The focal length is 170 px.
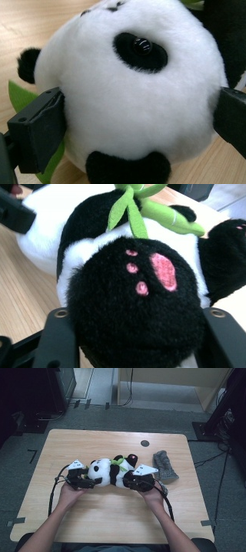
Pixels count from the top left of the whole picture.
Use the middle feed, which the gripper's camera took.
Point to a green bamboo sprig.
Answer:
(137,211)

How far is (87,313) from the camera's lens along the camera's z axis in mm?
63

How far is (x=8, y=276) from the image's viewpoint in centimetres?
20.8

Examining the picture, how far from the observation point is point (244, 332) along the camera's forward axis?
66 millimetres

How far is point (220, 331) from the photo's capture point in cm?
6.6

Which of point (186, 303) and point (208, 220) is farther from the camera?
point (208, 220)

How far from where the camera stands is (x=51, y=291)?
20.1cm

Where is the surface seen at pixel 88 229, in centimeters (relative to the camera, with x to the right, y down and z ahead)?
(-2.4, -3.2, 11.4)

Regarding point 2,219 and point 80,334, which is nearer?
point 80,334

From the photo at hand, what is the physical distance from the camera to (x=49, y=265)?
0.517 ft

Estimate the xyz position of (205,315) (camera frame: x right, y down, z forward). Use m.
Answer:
(0.037, 0.018, 0.077)

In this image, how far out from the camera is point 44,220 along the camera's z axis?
14.2 centimetres

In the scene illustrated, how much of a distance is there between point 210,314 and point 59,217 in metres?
0.13

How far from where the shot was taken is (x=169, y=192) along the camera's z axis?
0.41 metres

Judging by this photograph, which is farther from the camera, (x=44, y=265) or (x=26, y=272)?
(x=26, y=272)

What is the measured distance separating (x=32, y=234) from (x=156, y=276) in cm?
12.9

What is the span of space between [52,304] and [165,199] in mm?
337

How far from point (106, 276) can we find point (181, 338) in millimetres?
34
